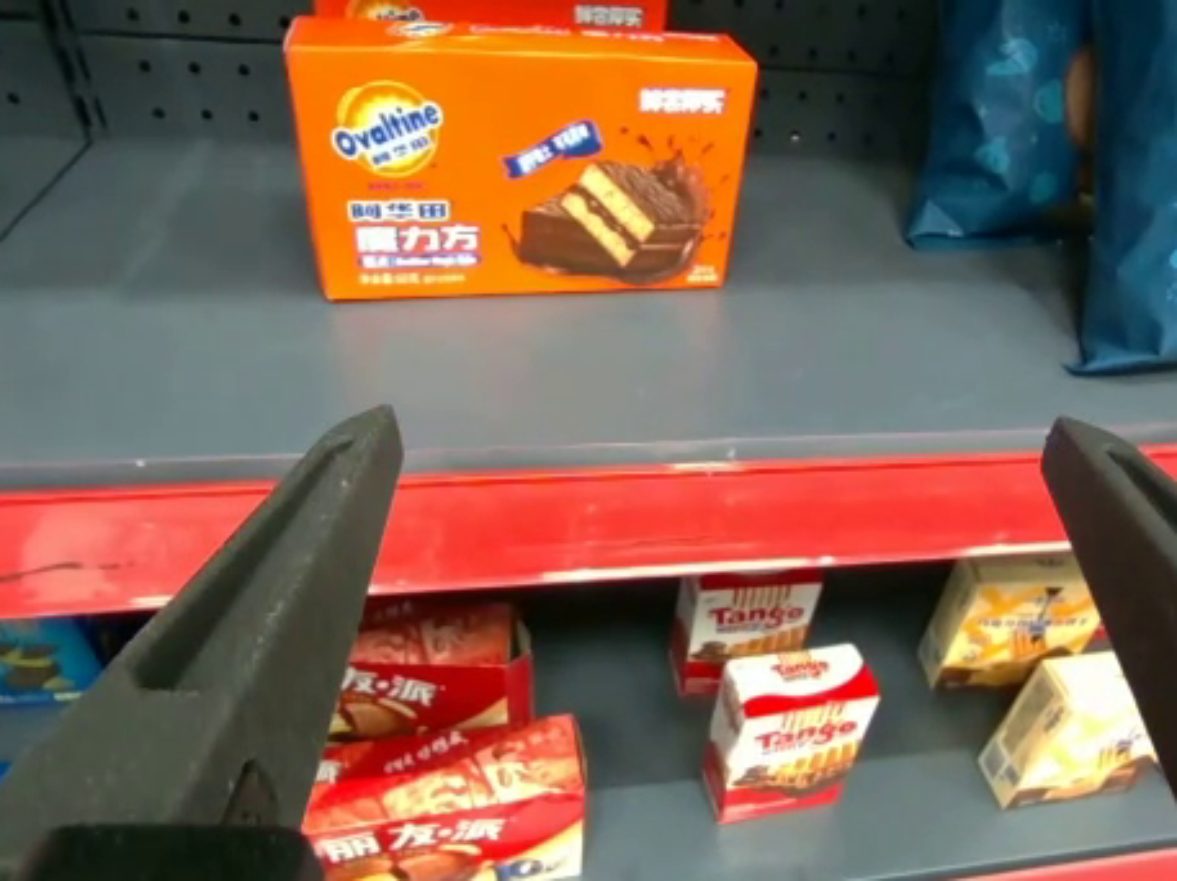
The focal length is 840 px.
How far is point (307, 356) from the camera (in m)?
0.31
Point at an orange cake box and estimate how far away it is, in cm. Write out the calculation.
Pixel: (526, 153)
Edge pixels: (302, 159), (743, 159)
Span in the image = 743 − 302 = 441 px
True span ≈ 17.2 cm
Distance = focal length × true span ÷ span in the image = 840 × 17.2 ÷ 441 = 32.8 cm
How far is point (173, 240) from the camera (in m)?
0.37
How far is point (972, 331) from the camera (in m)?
0.38
